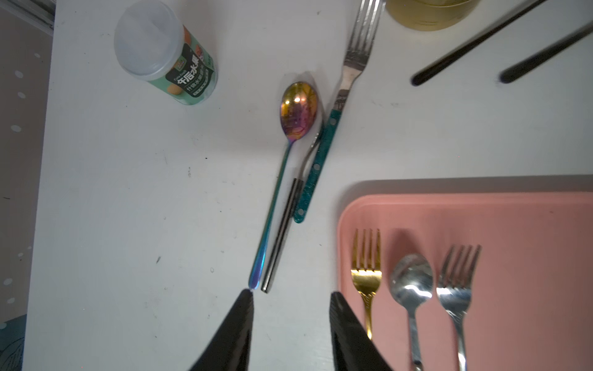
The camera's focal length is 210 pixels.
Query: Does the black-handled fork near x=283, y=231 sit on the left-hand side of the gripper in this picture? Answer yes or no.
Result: Yes
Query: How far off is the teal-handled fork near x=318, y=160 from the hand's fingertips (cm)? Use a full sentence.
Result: The distance from the fingertips to the teal-handled fork near x=318, y=160 is 13.9 cm.
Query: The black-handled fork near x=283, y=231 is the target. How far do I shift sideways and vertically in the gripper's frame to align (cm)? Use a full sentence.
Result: It's 1.1 cm left and 5.6 cm down in the gripper's frame.
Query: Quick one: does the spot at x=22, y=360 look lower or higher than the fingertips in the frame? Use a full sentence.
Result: The spot at x=22, y=360 is lower in the frame.
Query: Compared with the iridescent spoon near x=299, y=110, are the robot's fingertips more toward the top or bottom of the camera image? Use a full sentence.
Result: The robot's fingertips are closer to the bottom edge than the iridescent spoon near x=299, y=110.
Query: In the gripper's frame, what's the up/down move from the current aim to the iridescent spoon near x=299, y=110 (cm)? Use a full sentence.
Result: In the wrist view, the vertical jog that puts the tool tip in line with the iridescent spoon near x=299, y=110 is 5.3 cm up.
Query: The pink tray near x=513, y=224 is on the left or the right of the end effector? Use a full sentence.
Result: Relative to the gripper, the pink tray near x=513, y=224 is on the right.
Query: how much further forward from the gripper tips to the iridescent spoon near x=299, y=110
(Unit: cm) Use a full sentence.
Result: The axial distance from the jaws to the iridescent spoon near x=299, y=110 is 15.3 cm.
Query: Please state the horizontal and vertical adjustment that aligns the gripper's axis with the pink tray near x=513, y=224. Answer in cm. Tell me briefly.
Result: It's 19.5 cm right and 2.7 cm down.
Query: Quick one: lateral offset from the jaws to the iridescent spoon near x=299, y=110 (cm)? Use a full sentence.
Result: The left-right offset of the iridescent spoon near x=299, y=110 with respect to the end effector is 0.6 cm right.
